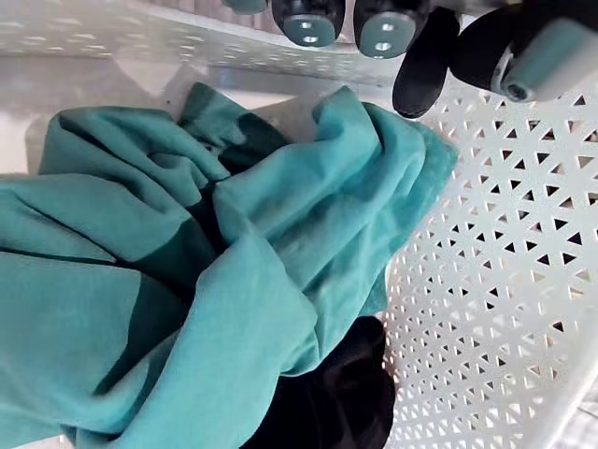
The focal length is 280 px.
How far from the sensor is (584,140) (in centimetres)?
13.0

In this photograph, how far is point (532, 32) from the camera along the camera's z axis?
0.114 ft

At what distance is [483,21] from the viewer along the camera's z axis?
50 millimetres

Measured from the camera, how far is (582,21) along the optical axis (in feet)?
0.164
